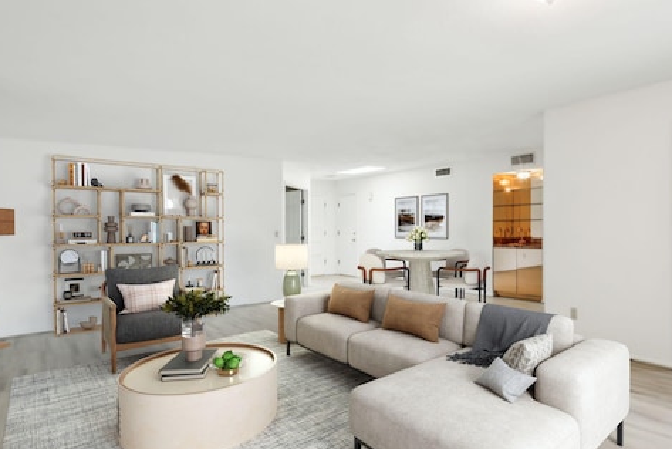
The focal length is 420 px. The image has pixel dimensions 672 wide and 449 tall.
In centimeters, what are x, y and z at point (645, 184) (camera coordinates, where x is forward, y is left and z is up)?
(344, -271, 35)

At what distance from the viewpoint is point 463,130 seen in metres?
5.06

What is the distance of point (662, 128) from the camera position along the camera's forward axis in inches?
132

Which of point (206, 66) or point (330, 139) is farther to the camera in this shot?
point (330, 139)

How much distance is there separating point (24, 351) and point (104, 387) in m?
1.78

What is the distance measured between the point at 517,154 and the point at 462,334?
4654 mm

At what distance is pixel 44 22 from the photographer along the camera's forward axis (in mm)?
2489

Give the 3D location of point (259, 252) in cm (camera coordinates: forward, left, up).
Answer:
(704, 125, -47)

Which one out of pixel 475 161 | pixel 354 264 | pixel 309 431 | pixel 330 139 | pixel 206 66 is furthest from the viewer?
pixel 354 264

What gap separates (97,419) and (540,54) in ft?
12.8

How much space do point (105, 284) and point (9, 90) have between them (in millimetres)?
1920

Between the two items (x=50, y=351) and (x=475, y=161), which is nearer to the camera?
(x=50, y=351)

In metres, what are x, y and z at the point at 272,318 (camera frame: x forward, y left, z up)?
(5.81, 0.86, -1.31)

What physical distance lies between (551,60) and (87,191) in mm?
5601

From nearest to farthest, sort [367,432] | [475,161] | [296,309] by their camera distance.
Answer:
[367,432], [296,309], [475,161]

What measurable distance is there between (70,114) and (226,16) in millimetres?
2844

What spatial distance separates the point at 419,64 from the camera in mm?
3018

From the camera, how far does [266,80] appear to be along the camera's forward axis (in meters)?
3.39

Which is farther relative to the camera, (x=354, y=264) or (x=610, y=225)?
(x=354, y=264)

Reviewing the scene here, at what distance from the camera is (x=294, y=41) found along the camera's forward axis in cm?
269

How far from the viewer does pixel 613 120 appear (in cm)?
364

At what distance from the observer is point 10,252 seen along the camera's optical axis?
5333mm

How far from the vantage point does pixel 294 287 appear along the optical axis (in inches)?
199
